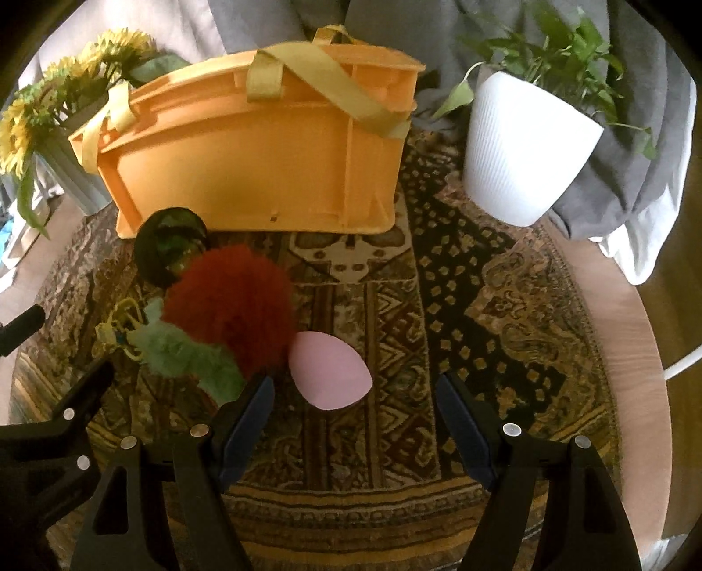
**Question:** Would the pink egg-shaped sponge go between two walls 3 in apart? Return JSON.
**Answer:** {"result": true}

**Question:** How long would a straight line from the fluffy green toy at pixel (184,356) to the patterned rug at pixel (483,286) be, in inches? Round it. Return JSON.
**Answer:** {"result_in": 8}

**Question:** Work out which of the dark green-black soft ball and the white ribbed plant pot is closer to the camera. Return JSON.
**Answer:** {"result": "dark green-black soft ball"}

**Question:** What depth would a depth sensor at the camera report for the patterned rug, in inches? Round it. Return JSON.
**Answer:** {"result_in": 8}

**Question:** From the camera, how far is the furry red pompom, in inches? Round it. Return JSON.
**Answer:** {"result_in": 5}

